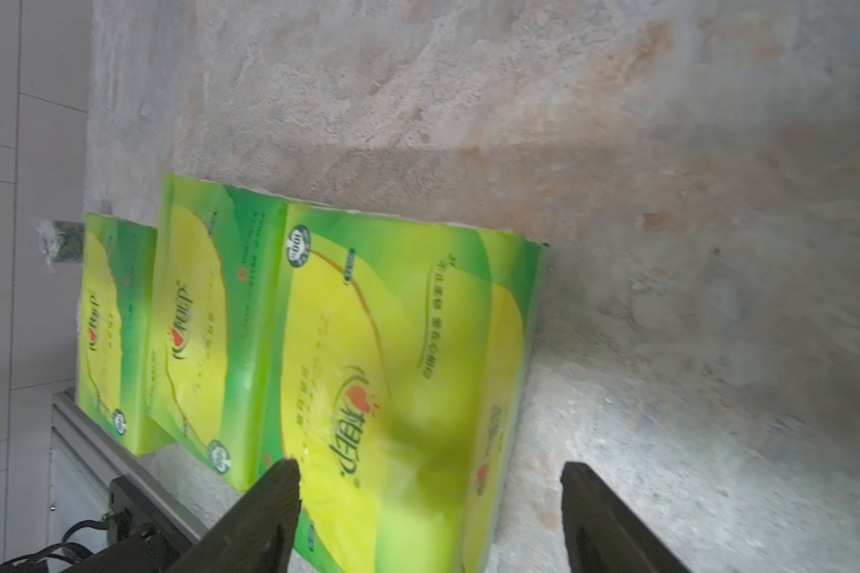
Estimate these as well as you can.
The arm's lateral step to align the jaws with the green pack at pixel (118, 251) is 0.200 m left.
Depth-wise, along the approach, the green pack at pixel (118, 251) lies in front of the fingers by 0.145 m.
